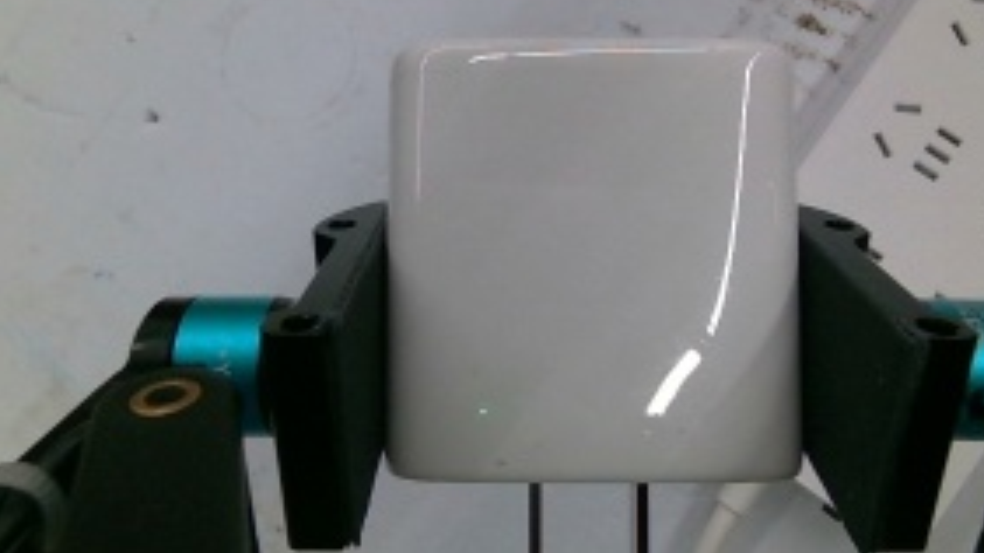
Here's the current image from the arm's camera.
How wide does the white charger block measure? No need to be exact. about 2 inches
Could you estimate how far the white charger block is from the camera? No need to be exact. about 3 inches
